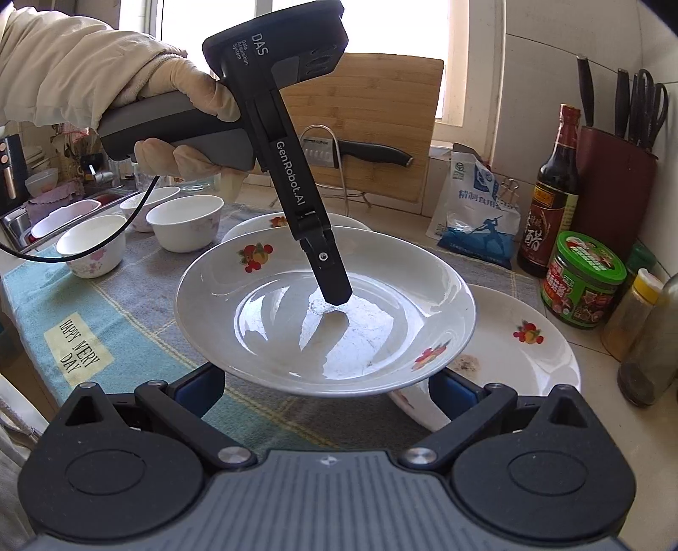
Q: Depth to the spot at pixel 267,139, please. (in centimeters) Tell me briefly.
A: From where the picture was taken, the spot at pixel 267,139 is about 14.7 centimeters away.
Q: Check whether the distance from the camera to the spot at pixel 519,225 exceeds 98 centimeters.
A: no
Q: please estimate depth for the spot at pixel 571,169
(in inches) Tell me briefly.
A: The distance from the camera to the spot at pixel 571,169 is 11.8 inches.
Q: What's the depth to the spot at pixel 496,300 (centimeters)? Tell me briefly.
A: The spot at pixel 496,300 sits 28.0 centimeters from the camera.
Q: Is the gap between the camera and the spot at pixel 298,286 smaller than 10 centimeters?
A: no
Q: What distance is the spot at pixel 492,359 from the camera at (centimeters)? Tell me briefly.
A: The spot at pixel 492,359 sits 24.9 centimeters from the camera.
